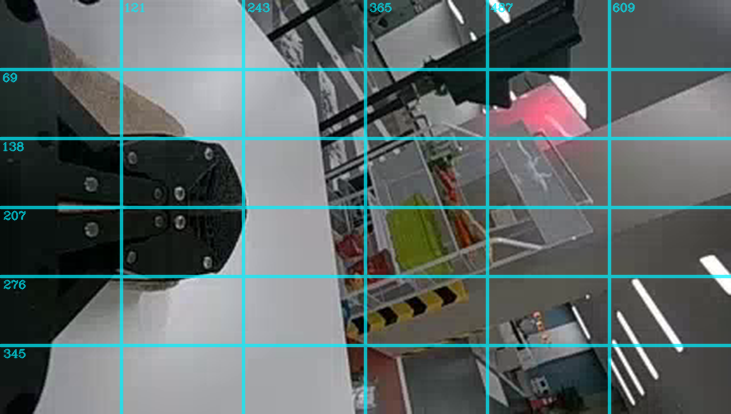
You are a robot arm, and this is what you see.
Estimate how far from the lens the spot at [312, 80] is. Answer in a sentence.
The image puts the spot at [312, 80] at a depth of 423 centimeters.

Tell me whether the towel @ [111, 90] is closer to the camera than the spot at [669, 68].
Yes.

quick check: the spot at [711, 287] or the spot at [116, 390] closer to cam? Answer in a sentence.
Out of the spot at [711, 287] and the spot at [116, 390], closest to the camera is the spot at [116, 390].

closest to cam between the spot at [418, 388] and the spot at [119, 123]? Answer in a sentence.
Comparing how far the spot at [418, 388] and the spot at [119, 123] are from the camera, the nearer is the spot at [119, 123].

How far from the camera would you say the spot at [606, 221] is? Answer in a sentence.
The z-distance from the camera to the spot at [606, 221] is 197 centimeters.

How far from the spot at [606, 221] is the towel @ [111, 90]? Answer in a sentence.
The direct distance between the towel @ [111, 90] and the spot at [606, 221] works out to 222 centimeters.

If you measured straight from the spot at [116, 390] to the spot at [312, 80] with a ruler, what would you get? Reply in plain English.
Straight-line distance, the spot at [116, 390] to the spot at [312, 80]: 429 centimeters.

